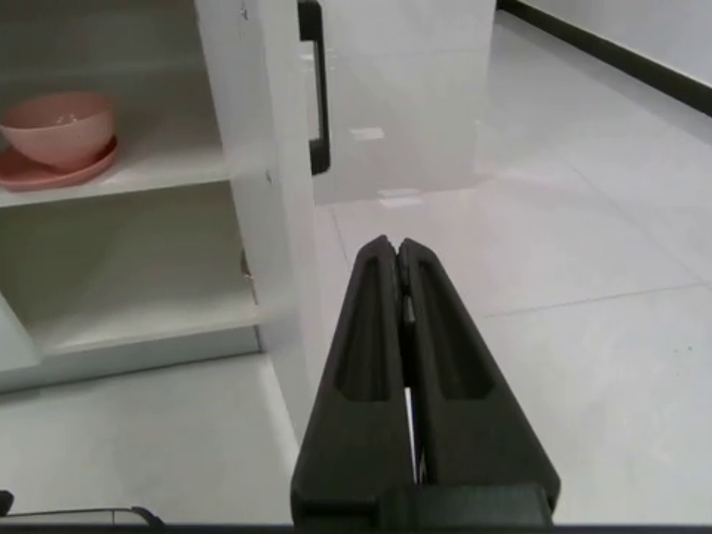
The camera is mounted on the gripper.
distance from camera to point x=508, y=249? 1.19 meters
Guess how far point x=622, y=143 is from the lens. 1.57 meters
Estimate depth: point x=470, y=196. 1.37 meters
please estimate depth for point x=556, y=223 1.26 meters
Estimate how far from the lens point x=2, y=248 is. 1.00 meters
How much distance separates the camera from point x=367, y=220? 1.30 meters
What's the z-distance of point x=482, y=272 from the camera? 1.14 meters
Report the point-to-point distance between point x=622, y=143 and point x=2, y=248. 1.74 meters
